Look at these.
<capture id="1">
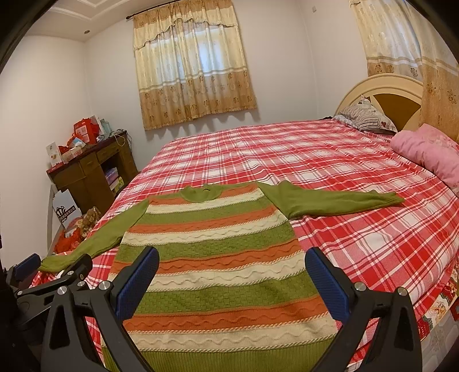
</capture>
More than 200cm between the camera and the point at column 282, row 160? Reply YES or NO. NO
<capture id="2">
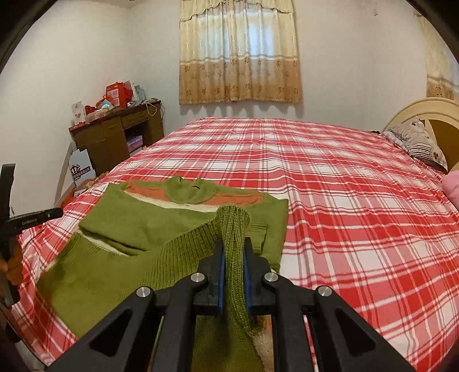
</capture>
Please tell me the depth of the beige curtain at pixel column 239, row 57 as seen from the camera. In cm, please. 157.6cm
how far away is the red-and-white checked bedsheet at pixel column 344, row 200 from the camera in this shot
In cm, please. 34.9cm
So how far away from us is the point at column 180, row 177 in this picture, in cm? 43.8cm
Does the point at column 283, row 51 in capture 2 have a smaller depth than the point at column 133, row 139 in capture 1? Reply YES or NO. YES
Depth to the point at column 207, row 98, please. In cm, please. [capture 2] 192.0cm
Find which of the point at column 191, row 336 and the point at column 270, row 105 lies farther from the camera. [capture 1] The point at column 270, row 105
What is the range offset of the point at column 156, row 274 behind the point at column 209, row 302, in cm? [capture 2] 9.9cm
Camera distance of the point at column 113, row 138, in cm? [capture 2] 136.7cm
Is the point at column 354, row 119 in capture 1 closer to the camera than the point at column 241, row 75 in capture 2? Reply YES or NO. YES
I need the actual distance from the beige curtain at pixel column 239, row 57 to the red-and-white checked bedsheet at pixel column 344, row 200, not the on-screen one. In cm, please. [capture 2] 204.7cm
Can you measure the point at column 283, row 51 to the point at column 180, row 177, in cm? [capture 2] 204.4cm
